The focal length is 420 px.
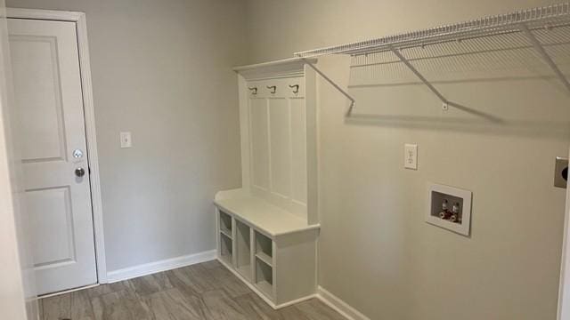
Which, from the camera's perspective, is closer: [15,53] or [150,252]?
[15,53]

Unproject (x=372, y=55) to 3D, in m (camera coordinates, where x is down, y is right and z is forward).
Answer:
(-0.58, 0.49, 2.32)

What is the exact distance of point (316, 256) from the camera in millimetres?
2969

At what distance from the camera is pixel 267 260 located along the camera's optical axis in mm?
2961

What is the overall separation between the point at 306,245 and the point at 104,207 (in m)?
1.58

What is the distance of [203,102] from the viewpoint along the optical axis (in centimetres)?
351

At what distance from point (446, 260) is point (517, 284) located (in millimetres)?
352

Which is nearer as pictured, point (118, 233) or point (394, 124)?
point (394, 124)

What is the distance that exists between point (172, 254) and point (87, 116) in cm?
131

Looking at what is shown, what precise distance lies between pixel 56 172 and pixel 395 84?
2418 mm

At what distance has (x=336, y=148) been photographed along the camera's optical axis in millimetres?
2693

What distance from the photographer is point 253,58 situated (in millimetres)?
3586

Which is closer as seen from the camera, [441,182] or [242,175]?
[441,182]

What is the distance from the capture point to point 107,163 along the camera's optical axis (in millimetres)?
3188

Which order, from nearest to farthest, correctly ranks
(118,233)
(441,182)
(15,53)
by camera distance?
(441,182) → (15,53) → (118,233)

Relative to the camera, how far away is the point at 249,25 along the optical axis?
3.57 m

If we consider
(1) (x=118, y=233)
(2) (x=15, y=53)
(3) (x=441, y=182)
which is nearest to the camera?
(3) (x=441, y=182)

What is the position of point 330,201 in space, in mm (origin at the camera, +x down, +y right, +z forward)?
(276, 306, 2799)

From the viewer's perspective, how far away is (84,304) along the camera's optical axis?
2967mm

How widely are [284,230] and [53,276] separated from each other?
1.77m

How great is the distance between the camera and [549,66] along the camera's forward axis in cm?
149

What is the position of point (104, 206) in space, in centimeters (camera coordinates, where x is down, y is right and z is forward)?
(36, -138, 322)

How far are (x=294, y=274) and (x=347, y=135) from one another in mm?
1046
